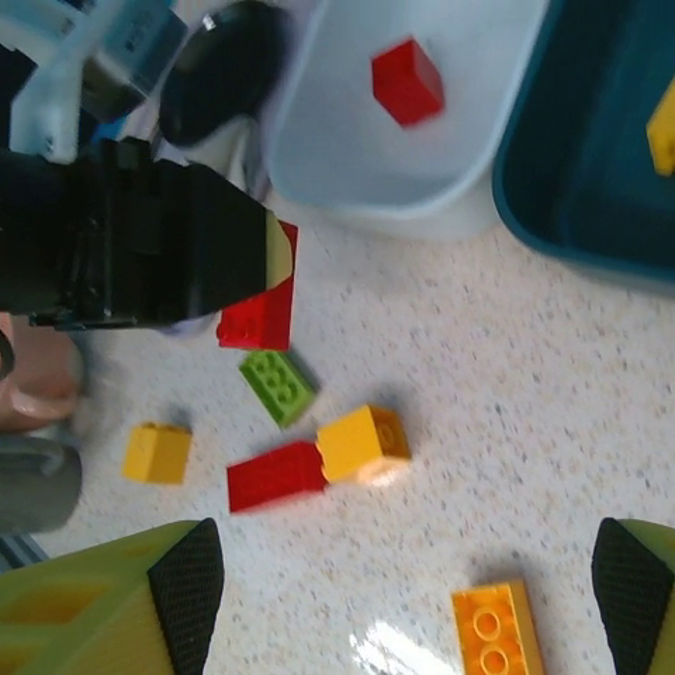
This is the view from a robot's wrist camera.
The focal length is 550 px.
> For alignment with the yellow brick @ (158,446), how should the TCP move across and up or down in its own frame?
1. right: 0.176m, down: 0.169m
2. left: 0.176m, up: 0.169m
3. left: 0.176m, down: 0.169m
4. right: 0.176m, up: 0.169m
3
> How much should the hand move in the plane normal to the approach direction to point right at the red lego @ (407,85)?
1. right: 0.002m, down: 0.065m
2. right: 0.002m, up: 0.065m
2
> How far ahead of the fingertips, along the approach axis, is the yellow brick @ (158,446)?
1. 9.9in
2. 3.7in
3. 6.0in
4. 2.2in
1
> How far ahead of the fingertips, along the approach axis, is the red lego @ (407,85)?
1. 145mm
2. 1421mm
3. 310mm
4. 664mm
3
